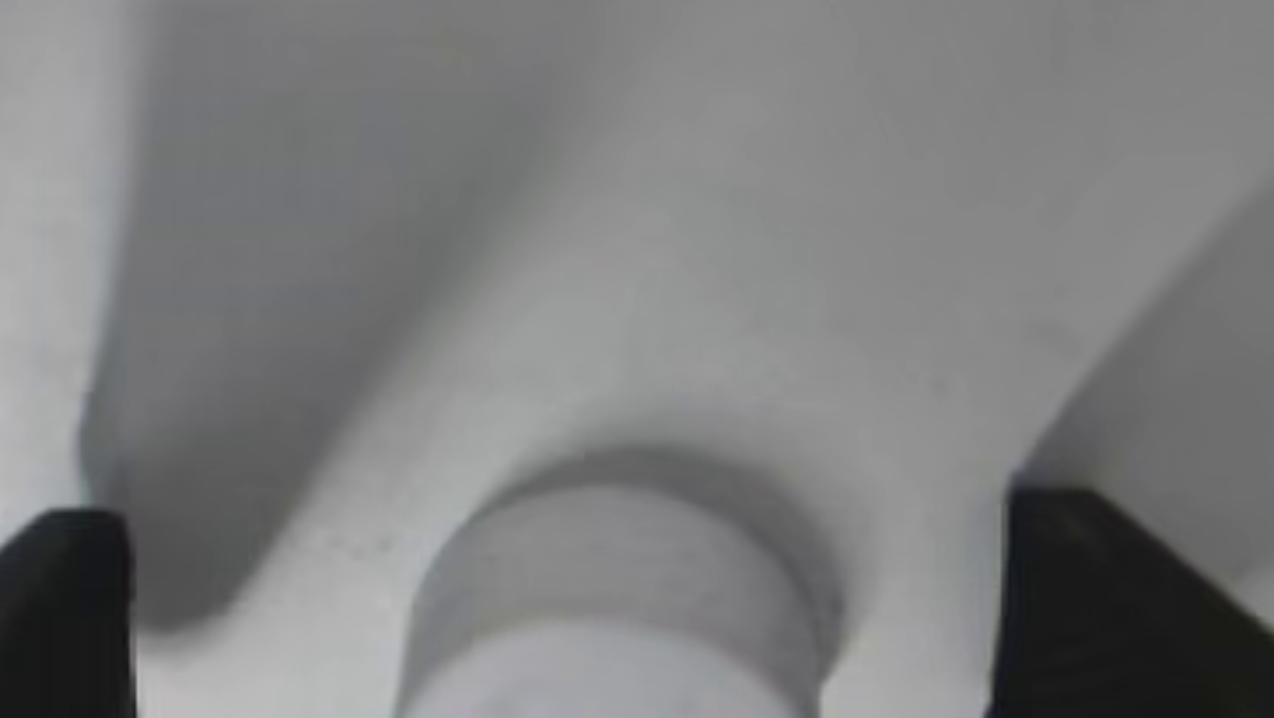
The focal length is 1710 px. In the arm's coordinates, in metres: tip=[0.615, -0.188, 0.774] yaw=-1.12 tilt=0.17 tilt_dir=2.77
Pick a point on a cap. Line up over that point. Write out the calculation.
Cap: at (614, 688)
Where the gripper would land: (576, 633)
Offset right in the image ≈ 0.004 m
Offset up in the image ≈ 0.005 m (measured parallel to the ground, though from here the point appears below the landing spot)
Image right, in the arm's axes = (cos(yaw), sin(yaw)) = (cos(-1.12), sin(-1.12)) = (0.436, -0.900)
Image up, in the arm's axes = (-sin(yaw), cos(yaw)) = (0.900, 0.436)
Move = offset right × image right + offset up × image up = 0.004 × (0.436, -0.900) + 0.005 × (0.900, 0.436) = (0.006, -0.001) m
Goal = tip + move = (0.615, -0.188) + (0.006, -0.001) = (0.621, -0.189) m
Distance to move = √(0.006² + (-0.001)²) = 0.006 m
Lined up already (within 0.02 m)? 0.006 < 0.02, so yes
